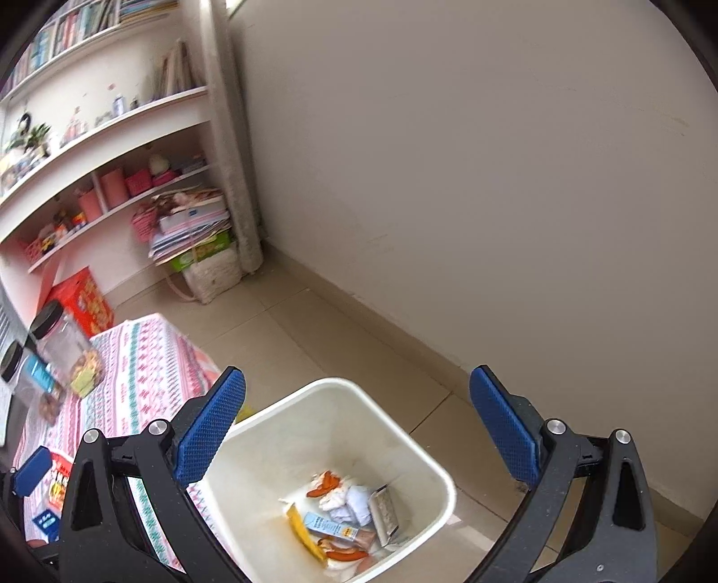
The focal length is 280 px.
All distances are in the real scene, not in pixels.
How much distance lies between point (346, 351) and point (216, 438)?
24.72 inches

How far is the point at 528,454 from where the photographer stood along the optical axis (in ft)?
0.186

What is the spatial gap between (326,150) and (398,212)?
0.767 ft

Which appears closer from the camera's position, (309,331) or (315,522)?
(315,522)

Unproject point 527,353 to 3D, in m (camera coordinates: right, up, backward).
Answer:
(0.275, -0.099, -0.383)

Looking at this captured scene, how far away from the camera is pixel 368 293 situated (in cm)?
67.6

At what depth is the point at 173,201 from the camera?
751 mm

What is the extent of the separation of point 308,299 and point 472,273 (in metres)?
0.584

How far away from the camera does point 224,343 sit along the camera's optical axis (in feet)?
2.456

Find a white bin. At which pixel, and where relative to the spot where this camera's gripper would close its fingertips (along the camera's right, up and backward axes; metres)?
[341, 381], offset (-0.022, -0.070, -0.187)

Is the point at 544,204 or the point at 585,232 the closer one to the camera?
the point at 585,232

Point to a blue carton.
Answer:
(332, 529)

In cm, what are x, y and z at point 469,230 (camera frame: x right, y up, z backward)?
(16.6, 9.3, -38.7)

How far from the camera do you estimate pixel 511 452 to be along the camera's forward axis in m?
0.066

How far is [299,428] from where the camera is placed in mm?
328

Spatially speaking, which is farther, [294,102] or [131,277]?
[131,277]

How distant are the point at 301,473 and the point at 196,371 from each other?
9.93 inches

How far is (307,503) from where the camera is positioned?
1.234 feet

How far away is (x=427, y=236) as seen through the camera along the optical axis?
1.501 ft
